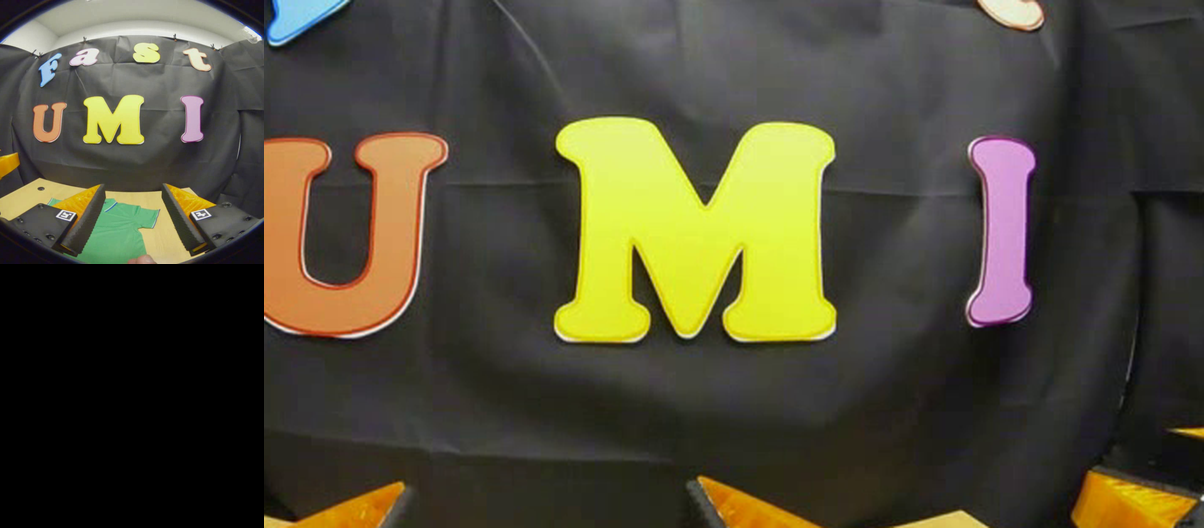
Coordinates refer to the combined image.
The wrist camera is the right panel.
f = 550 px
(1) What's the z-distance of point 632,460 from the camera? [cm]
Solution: 58.5 cm
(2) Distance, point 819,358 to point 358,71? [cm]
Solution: 71.0 cm
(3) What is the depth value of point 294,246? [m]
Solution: 0.476 m
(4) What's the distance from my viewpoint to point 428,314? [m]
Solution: 0.528 m
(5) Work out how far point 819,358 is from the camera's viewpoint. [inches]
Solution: 25.9 in
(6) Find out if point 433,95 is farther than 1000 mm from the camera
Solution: No
